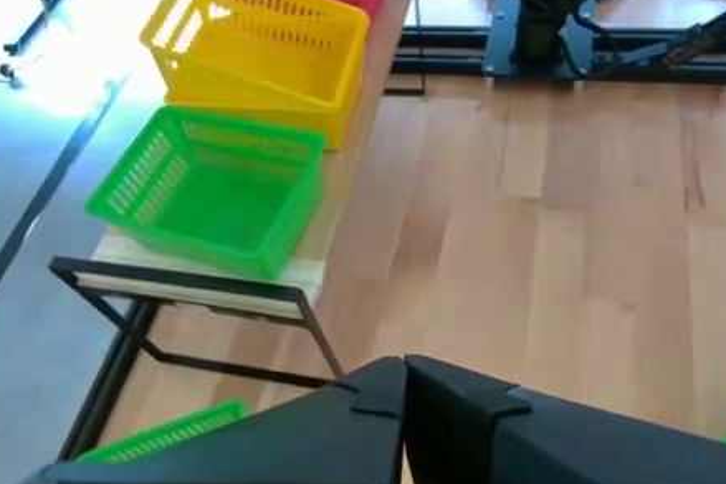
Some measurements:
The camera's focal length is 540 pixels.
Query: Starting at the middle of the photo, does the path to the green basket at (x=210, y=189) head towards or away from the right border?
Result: Away from.
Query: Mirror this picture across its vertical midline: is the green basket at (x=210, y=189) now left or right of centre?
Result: Right.
